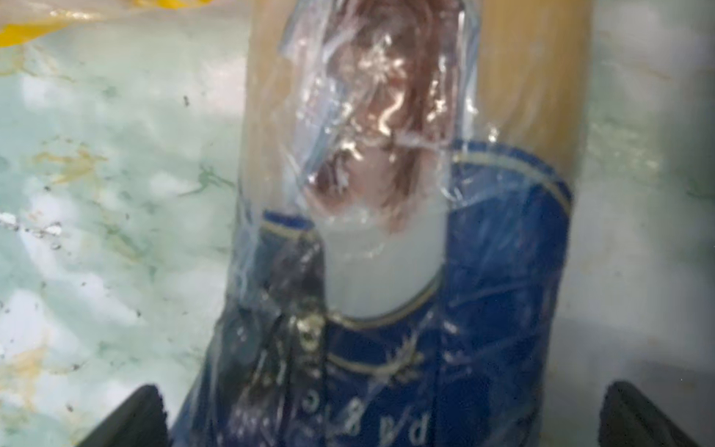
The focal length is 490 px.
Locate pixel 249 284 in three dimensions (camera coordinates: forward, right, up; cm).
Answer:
(9.0, -1.8, -0.9)

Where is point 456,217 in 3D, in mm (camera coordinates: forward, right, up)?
(75, 15, 1)

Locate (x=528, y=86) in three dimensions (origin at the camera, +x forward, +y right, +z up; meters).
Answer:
(0.070, 0.026, 0.019)

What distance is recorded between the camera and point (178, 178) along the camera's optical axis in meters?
0.12

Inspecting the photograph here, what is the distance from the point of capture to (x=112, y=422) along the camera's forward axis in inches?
3.41

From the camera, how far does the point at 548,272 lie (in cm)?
8.3

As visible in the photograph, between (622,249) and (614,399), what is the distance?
1.03 inches

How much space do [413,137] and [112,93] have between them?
9.1 cm

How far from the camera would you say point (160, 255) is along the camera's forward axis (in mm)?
131

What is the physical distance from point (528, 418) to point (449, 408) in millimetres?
18

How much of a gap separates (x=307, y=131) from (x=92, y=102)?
0.08 meters

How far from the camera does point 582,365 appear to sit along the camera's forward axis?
106 millimetres

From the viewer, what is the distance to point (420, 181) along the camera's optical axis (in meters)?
0.07

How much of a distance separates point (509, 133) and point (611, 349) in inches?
2.22

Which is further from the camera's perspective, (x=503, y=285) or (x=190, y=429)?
(x=190, y=429)

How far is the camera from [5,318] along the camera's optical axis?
15.1 cm

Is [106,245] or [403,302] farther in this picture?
[106,245]

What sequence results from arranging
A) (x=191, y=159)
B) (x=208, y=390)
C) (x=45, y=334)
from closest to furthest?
(x=208, y=390) < (x=191, y=159) < (x=45, y=334)

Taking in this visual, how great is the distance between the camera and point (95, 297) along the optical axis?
140 mm

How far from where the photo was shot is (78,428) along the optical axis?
151 millimetres

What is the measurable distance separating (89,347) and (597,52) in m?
0.14

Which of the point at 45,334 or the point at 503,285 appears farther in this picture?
the point at 45,334

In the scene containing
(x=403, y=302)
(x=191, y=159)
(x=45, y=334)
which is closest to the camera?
(x=403, y=302)
